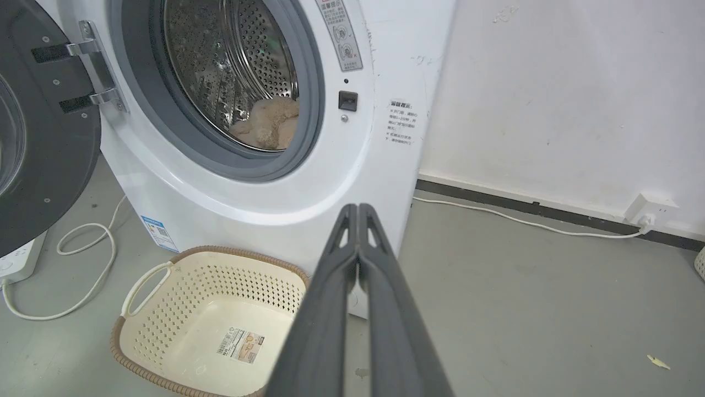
<question>Which one is closer to the lens, the spot at (569, 220) or the spot at (569, 364), in this image?</question>
<answer>The spot at (569, 364)</answer>
<question>Work out how far the spot at (609, 255) is from the camera's viewpoint. No need to be exact.</question>
<answer>Approximately 30 inches</answer>
<question>Find the distance between the spot at (642, 315) and the camera. No need to be exact.</question>
<answer>Approximately 24 inches</answer>
<question>Distance between the spot at (609, 255) and the spot at (642, 315) please
No need to be exact.</question>
<answer>Approximately 8 inches</answer>
<question>Estimate depth: the spot at (157, 67). No need to be exact.</question>
<answer>Approximately 17 inches</answer>
<question>The spot at (240, 209) and the spot at (562, 285): how much farther off is the second one? No need to be exact.</question>
<answer>Approximately 7 inches</answer>
